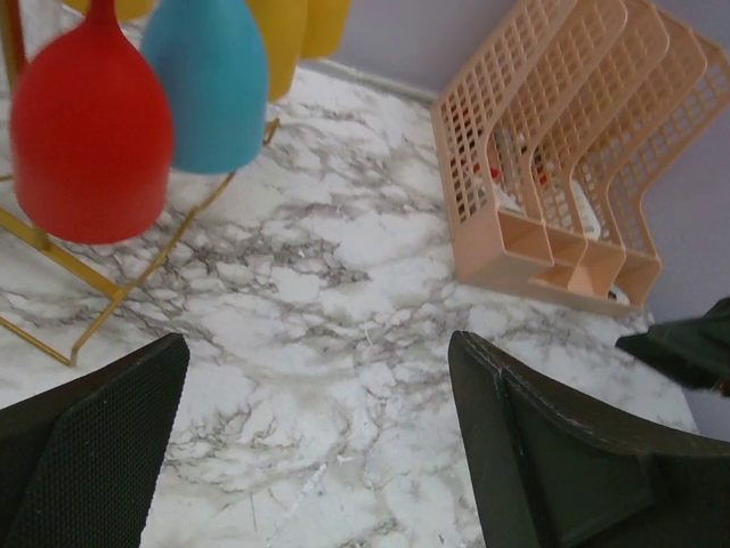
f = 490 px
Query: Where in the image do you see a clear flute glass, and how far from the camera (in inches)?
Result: I don't see any clear flute glass in this image.
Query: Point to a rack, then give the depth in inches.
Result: <9, 40>, 8.9 inches
